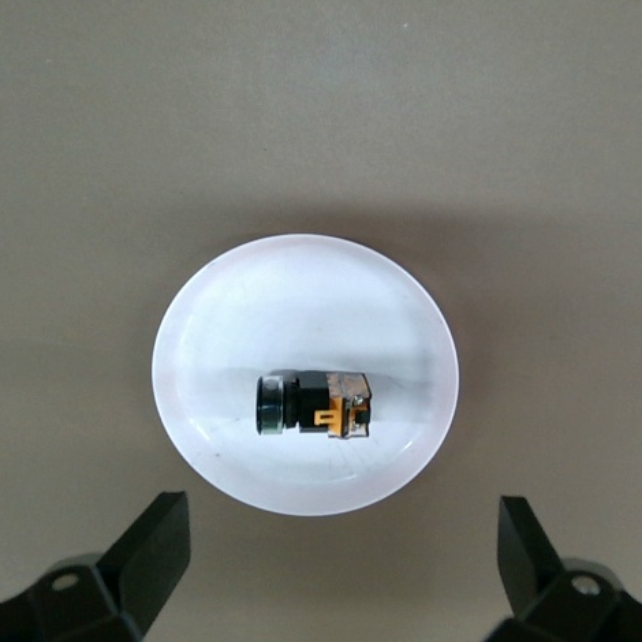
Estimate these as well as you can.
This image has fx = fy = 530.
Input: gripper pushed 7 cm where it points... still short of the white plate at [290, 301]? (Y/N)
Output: Y
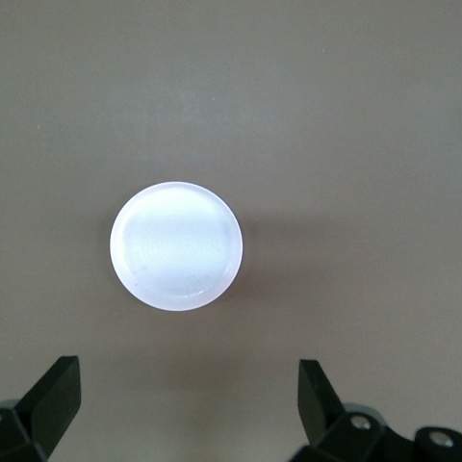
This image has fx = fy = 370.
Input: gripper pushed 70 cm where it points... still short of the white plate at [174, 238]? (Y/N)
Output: N
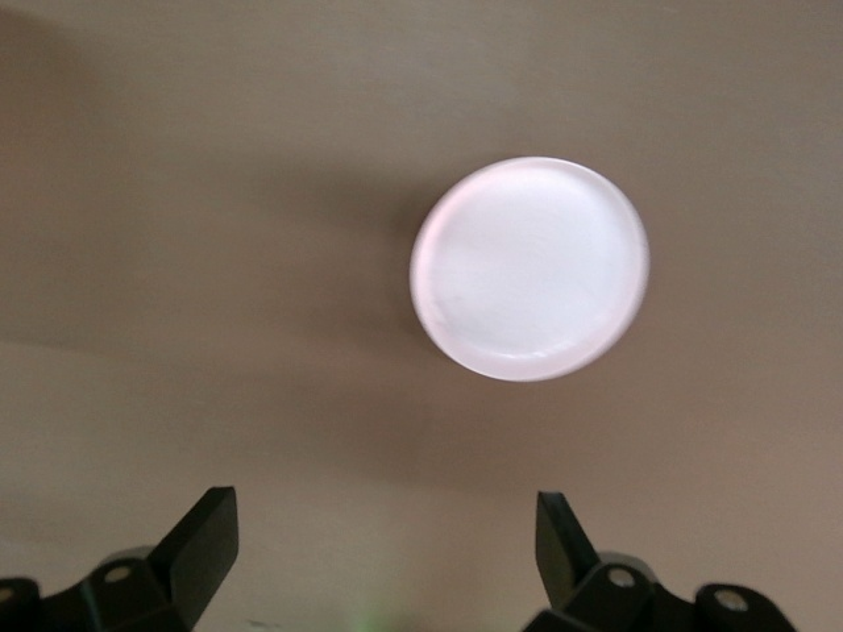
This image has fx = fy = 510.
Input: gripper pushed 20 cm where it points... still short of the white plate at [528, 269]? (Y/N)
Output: Y
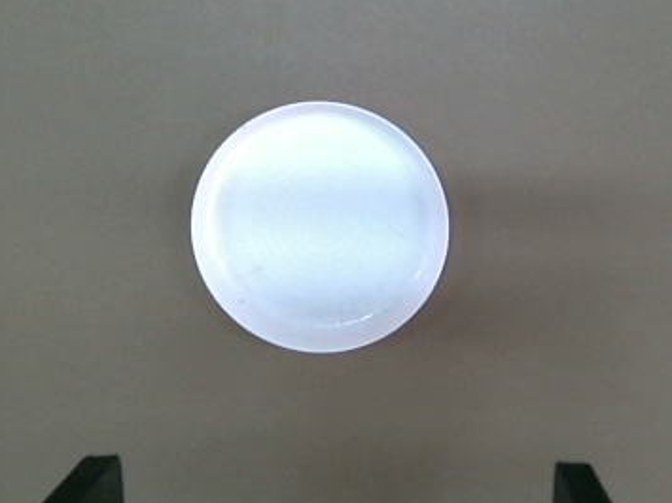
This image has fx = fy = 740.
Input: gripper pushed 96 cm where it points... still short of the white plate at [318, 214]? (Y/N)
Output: N
